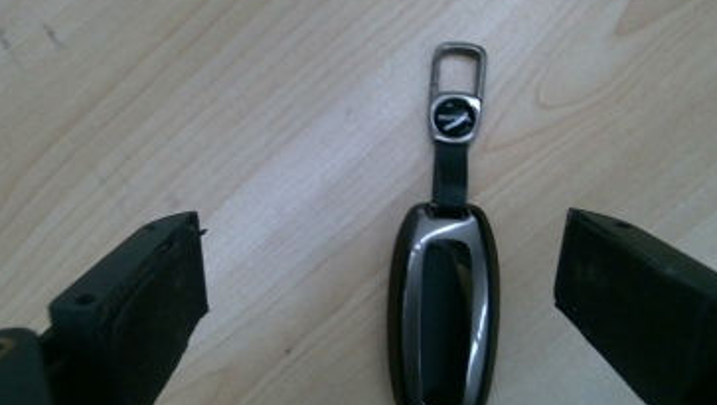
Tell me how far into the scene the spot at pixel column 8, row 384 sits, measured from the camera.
About 5.0 cm from the camera.

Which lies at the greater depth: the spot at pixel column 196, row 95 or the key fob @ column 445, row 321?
That would be the spot at pixel column 196, row 95.

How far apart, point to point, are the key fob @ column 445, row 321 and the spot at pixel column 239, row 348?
roughly 8.8 cm

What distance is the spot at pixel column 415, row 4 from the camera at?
Its depth is about 18.5 cm.

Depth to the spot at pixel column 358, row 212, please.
The depth is 18.1 cm.

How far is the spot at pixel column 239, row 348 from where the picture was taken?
18.1 cm from the camera.

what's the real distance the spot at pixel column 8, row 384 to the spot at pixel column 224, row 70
Best guess: 16.2 cm.

